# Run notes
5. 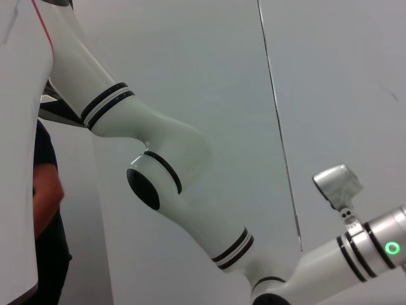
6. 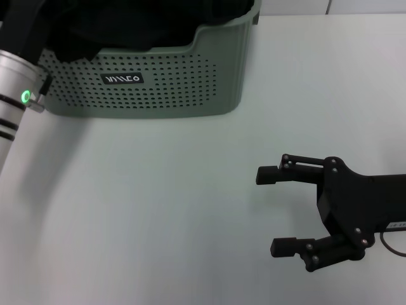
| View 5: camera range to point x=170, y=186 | 51.1cm |
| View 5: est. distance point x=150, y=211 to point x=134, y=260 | 10.5cm |
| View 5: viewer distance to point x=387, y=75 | 79.2cm |
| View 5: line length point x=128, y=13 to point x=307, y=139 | 46.7cm |
